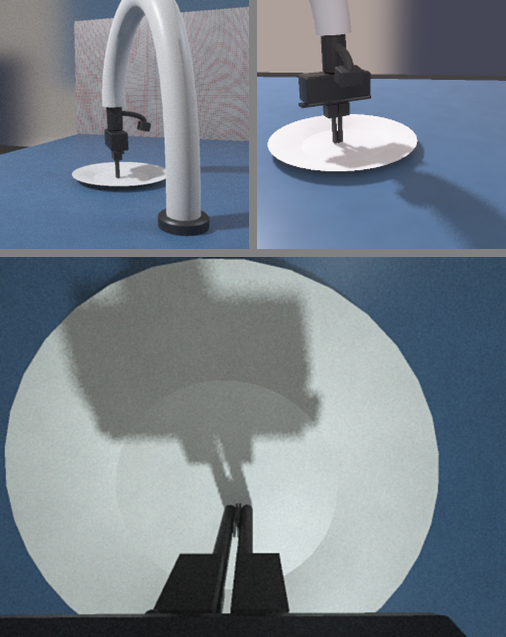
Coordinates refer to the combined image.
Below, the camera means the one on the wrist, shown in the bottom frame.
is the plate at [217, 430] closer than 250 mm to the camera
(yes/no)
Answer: Yes.
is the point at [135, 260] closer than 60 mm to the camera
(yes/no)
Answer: No.
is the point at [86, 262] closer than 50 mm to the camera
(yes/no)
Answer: No.
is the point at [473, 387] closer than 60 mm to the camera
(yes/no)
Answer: No.
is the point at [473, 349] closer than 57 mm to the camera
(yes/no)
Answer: No.
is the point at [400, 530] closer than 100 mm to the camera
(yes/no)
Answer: No.
